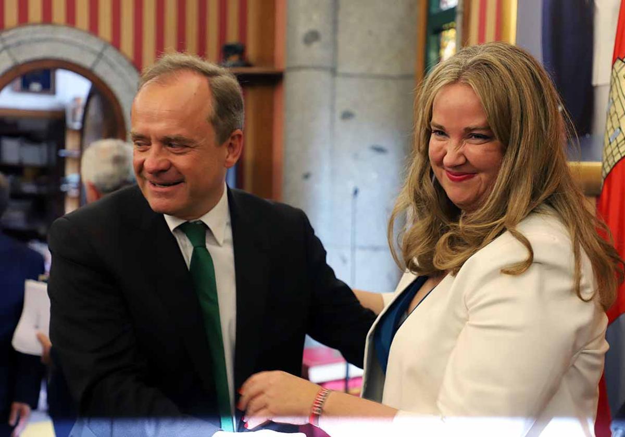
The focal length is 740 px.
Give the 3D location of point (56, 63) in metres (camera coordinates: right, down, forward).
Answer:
(-1.94, -1.18, 5.61)

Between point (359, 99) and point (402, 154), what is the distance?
495 mm

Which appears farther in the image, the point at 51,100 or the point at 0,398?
the point at 51,100

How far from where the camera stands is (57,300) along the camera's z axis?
5.12 feet

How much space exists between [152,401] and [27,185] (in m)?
7.74

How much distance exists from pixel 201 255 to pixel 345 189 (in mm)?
3573

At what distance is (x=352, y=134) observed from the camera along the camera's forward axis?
5.18 meters

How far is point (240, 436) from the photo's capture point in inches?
55.5

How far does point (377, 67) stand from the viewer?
5195 mm

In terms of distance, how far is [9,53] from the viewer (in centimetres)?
545

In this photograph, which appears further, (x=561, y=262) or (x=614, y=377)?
(x=614, y=377)

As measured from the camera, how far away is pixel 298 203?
202 inches

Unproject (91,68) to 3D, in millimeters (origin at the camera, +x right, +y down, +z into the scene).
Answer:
(-1688, -1143, 5656)

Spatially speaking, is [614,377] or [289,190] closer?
[614,377]

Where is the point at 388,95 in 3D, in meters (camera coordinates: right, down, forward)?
(0.54, -0.87, 5.21)

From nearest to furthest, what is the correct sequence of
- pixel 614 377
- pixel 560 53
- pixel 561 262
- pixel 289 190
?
pixel 561 262 < pixel 614 377 < pixel 560 53 < pixel 289 190

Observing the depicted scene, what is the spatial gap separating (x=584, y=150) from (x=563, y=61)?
0.36 meters

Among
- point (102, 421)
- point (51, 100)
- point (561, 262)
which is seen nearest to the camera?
point (561, 262)

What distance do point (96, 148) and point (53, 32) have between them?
2808 mm

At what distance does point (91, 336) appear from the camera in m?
1.52

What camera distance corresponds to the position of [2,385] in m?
2.84

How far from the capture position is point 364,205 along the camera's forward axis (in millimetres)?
5230

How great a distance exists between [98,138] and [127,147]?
3.62m
